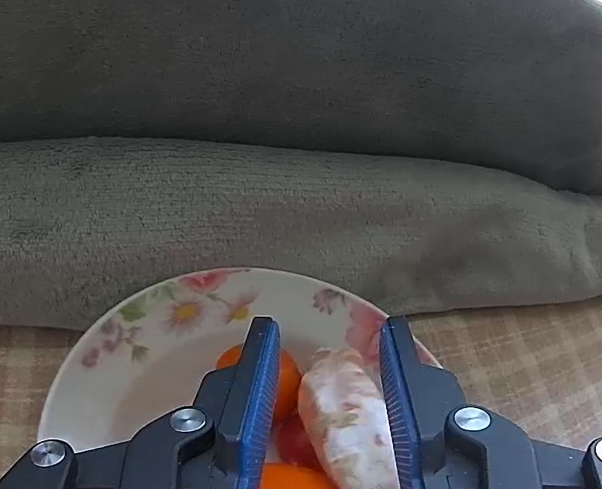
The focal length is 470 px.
Any idea how far pixel (196, 217) is from pixel (112, 363)?
(A) 0.049 m
(B) 0.070 m
(C) 0.024 m
(D) 0.034 m
-> B
Any idea how far pixel (214, 423) is from pixel (507, 211)?
(A) 0.145 m
(B) 0.095 m
(C) 0.224 m
(D) 0.344 m
-> C
Any idea how far pixel (66, 291) is from pixel (218, 265)?
(A) 0.135 m
(B) 0.068 m
(C) 0.267 m
(D) 0.034 m
-> B
Is pixel (66, 291) nearer the camera than pixel (507, 211), or is it the reverse?
(A) pixel (66, 291)
(B) pixel (507, 211)
-> A
what is distance of pixel (196, 217) to the camera
(A) 0.273 m
(B) 0.193 m
-> B
